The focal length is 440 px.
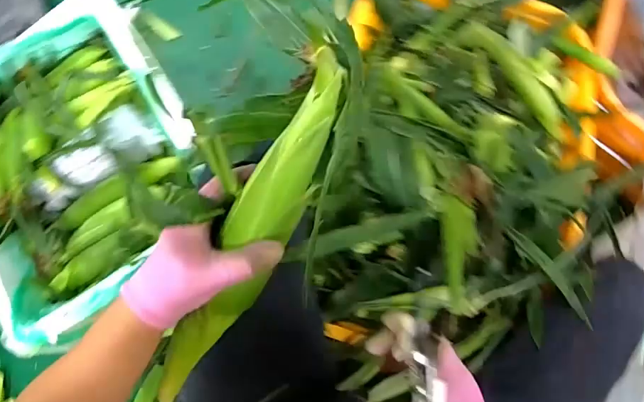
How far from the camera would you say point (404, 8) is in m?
0.69

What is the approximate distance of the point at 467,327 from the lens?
54.9cm

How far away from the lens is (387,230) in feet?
1.83

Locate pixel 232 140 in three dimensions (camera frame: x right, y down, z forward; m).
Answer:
(-0.075, -0.051, 0.357)

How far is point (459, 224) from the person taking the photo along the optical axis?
20.27 inches

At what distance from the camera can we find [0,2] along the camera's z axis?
38.19 inches

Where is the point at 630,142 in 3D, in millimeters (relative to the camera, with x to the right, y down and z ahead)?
(562, -65, 635)

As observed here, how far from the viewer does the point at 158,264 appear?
1.065 feet

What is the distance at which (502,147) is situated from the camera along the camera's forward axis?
56.2cm

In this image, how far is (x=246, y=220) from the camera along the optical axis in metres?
0.34

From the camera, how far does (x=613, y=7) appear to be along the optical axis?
66.3 centimetres

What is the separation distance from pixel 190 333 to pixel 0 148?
65.2 cm

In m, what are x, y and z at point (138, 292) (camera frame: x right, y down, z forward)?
(-0.141, 0.077, 0.322)
